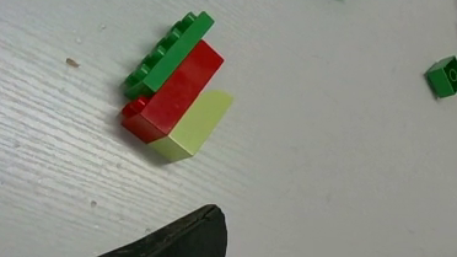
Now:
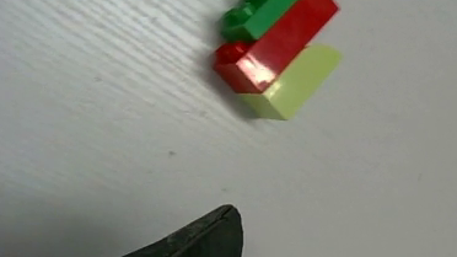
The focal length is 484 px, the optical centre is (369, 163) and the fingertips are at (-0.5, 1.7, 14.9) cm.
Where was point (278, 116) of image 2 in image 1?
[185, 154]
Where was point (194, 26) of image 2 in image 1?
[99, 92]
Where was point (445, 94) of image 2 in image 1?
[336, 123]
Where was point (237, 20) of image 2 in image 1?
[136, 79]
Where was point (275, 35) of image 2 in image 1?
[171, 86]
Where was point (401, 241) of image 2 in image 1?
out of view
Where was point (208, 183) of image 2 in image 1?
[131, 226]
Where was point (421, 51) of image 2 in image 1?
[306, 89]
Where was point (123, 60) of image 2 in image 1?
[38, 127]
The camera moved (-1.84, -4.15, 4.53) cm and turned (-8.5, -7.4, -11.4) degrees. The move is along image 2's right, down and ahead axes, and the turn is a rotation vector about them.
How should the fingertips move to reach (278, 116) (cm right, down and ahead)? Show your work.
Match in image 1: (185, 154)
Lens distortion: small
With the camera's turn undone = (185, 154) rotated by (8.5, 7.4, 11.4) degrees = (263, 54)
Disparity in y = 54 - 116 = -62 px
Pixels from centre = 54 - 163 = -109 px
Depth = (focal length * move down - pixels from centre * move ahead) / disparity = (484 * (-4.15) - (-109) * 4.53) / (-62) = (-2008.6 - (-493.77)) / (-62) = -1514.83 / (-62) = 24.4 cm
Right of the camera = (x - centre x) * depth / focal length = (278 - 369) * 24.4 / 484 = -4.6 cm
Down from the camera = (y - centre y) * depth / focal length = (116 - 163) * 24.4 / 484 = -2.4 cm
Offset = (right, down, depth) - fingertips = (-4.6, -2.4, 24.4) - (-0.5, 1.7, 14.9) = (-4.1, -4.1, 9.5) cm
Would closing now pinch that exact spot? no
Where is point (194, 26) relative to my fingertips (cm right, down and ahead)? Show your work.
Match in image 1: (99, 92)
Lens distortion: small
With the camera's turn undone = (99, 92) rotated by (8.5, 7.4, 11.4) degrees = (192, -22)
Disparity in y = -22 - 26 = -48 px
Pixels from centre = -22 - 163 = -185 px
Depth = (focal length * move down - pixels from centre * move ahead) / disparity = (484 * (-4.15) - (-185) * 4.53) / (-48) = (-2008.6 - (-838.05)) / (-48) = -1170.55 / (-48) = 24.4 cm
Right of the camera = (x - centre x) * depth / focal length = (194 - 369) * 24.4 / 484 = -8.8 cm
Down from the camera = (y - centre y) * depth / focal length = (26 - 163) * 24.4 / 484 = -6.9 cm
Offset = (right, down, depth) - fingertips = (-8.8, -6.9, 24.4) - (-0.5, 1.7, 14.9) = (-8.3, -8.6, 9.5) cm
Would closing now pinch that exact spot? no
